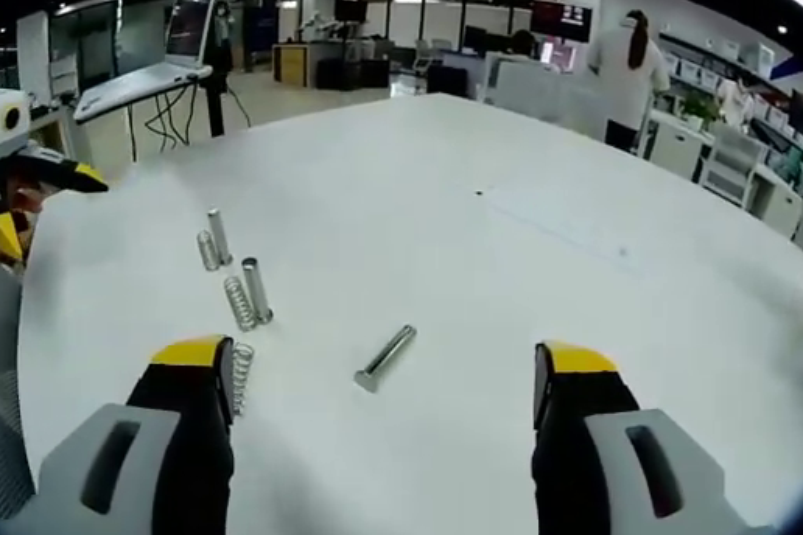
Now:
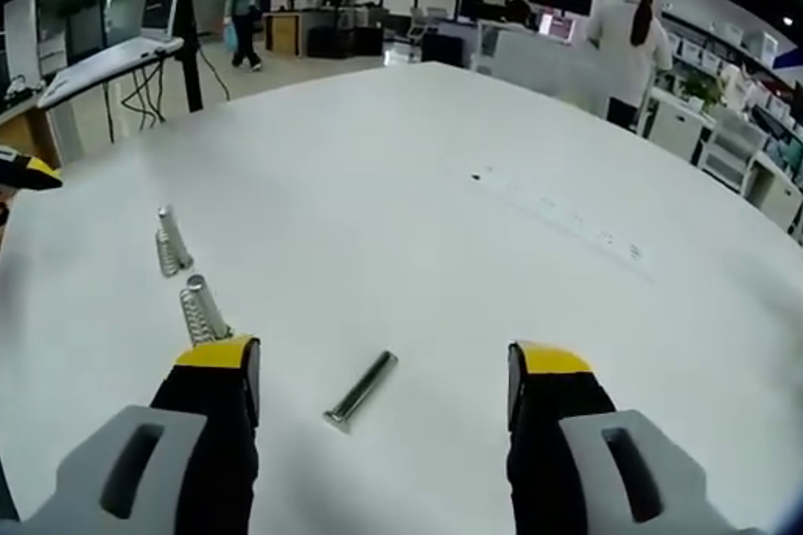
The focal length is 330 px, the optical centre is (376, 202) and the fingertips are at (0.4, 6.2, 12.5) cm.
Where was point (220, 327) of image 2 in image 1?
[263, 309]
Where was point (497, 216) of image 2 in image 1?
[503, 226]
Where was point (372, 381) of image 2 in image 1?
[395, 347]
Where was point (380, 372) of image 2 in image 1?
[402, 340]
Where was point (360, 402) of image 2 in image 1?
[385, 362]
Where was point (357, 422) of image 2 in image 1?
[383, 380]
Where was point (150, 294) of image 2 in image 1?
[189, 288]
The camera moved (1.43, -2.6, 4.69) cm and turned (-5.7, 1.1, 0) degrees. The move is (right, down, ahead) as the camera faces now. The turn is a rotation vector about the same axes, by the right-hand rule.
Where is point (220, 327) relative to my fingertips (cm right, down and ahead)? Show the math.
In image 1: (263, 309)
Lens distortion: too large to triangulate
Depth by eye ≈ 18.8 cm
Right of the camera ≈ -10.2 cm
Down from the camera ≈ 8.2 cm
From the fingertips = (right, down, depth) - fingertips = (-10.2, 8.2, 18.8) - (0.4, 6.2, 12.5) = (-10.6, 2.0, 6.3) cm
Would closing now pinch that exact spot? no
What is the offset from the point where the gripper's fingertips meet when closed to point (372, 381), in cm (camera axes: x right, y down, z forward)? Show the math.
In image 1: (395, 347)
Lens distortion: too large to triangulate
Depth by eye ≈ 17.6 cm
Right of the camera ≈ -0.2 cm
Down from the camera ≈ 10.7 cm
From the fingertips = (right, down, depth) - fingertips = (-0.2, 10.7, 17.6) - (0.4, 6.2, 12.5) = (-0.6, 4.5, 5.1) cm
Would closing now pinch that exact spot? no
